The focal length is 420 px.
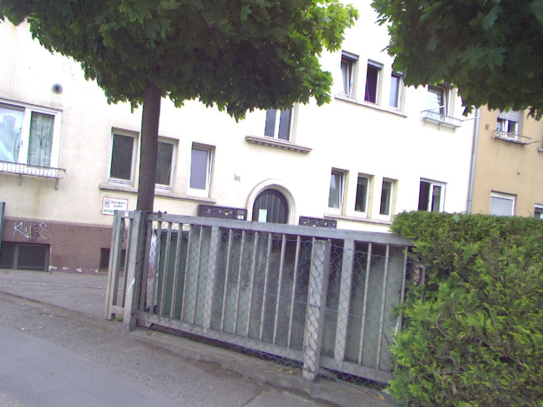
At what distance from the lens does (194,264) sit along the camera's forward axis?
13.8ft

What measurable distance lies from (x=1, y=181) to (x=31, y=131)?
1.07 m

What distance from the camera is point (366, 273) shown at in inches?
135

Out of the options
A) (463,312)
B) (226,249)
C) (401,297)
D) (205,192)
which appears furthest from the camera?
(205,192)

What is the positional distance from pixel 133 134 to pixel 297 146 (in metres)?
3.85

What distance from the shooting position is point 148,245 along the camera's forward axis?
436 centimetres

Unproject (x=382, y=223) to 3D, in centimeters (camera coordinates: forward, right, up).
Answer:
(1169, 304, -53)

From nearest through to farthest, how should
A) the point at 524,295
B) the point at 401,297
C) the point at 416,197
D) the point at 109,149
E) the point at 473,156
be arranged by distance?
1. the point at 524,295
2. the point at 401,297
3. the point at 109,149
4. the point at 416,197
5. the point at 473,156

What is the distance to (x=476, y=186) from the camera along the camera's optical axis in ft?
44.4

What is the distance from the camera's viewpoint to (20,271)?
740 centimetres

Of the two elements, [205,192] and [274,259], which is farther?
[205,192]

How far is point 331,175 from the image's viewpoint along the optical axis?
10942mm

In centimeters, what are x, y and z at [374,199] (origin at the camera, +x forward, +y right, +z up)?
(1159, 278, 9)

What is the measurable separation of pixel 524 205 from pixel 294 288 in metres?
13.4

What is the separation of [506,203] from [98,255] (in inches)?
498

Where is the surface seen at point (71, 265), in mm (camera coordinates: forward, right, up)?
(7938, -3927, -1160)

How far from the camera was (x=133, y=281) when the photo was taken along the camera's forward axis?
8.08 metres

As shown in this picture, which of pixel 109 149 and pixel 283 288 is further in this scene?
pixel 109 149

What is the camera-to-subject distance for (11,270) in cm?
765

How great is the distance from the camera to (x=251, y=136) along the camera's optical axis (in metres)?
9.83

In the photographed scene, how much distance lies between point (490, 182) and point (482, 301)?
40.5 ft

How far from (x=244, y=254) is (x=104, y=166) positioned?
5.59 metres

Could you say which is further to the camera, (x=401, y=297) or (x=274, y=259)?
(x=274, y=259)
